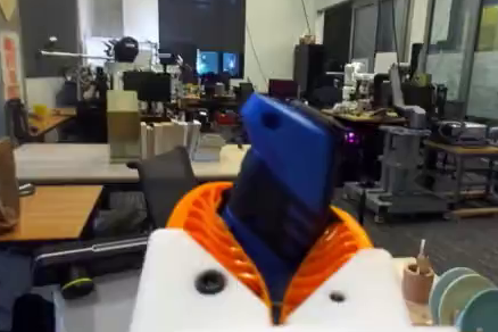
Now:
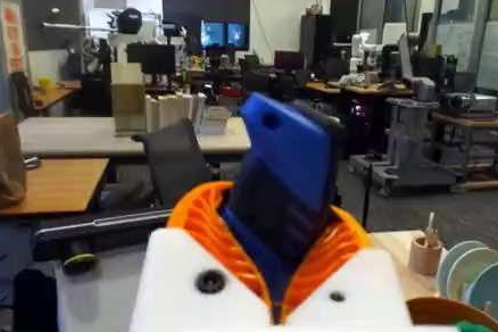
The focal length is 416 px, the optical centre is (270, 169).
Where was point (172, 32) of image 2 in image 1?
[168, 60]
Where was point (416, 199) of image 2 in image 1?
[410, 226]
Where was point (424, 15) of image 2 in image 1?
[414, 45]
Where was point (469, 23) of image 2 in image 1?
[457, 53]
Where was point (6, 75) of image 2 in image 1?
[2, 102]
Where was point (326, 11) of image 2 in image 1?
[319, 41]
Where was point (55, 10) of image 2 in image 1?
[52, 39]
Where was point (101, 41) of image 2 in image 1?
[98, 69]
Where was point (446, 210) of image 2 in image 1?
[439, 238]
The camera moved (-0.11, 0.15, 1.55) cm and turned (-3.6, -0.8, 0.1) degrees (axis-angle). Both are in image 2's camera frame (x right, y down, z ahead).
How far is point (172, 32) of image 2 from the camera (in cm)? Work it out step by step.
In image 1: (168, 60)
Lens distortion: small
Corrected for the turn = (168, 60) rotated by (3.6, 0.8, -0.1) degrees = (172, 32)
Shift in x = 172 − 172 = 0 px, too small to triangulate
Depth ≈ 655.1 cm
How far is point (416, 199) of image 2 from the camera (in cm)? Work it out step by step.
In image 1: (410, 226)
Lens distortion: small
Corrected for the turn = (410, 226) rotated by (3.6, 0.8, -0.1) degrees = (416, 200)
Shift in y = 200 − 199 = 1 px, too small to triangulate
Depth ≈ 402.8 cm
